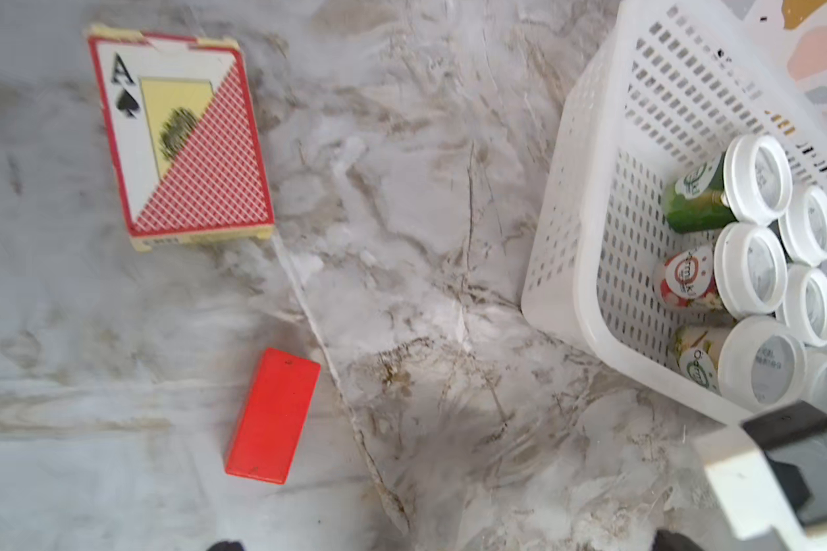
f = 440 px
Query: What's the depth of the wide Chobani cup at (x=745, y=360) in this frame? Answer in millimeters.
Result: 312
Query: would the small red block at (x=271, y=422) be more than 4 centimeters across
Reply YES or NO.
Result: NO
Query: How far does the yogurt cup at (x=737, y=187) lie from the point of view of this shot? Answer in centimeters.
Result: 33.8
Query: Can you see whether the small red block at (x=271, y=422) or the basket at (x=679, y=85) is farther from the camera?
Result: basket
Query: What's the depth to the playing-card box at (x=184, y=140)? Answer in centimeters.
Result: 21.4
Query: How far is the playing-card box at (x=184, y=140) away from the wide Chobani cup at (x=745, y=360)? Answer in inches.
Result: 14.5
